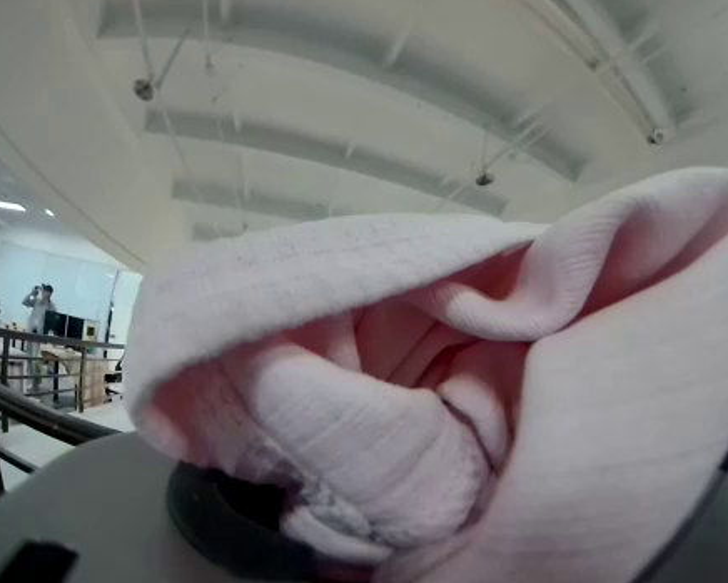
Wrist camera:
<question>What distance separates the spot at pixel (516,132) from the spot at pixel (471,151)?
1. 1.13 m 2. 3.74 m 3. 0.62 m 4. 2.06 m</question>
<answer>3.</answer>
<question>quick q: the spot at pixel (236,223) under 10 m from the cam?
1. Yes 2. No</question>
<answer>1.</answer>
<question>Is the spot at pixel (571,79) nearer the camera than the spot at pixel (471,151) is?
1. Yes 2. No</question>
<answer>1.</answer>
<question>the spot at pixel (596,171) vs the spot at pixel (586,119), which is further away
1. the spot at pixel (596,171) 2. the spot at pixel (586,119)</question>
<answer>1.</answer>
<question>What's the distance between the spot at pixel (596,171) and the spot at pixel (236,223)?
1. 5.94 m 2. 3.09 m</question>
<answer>1.</answer>
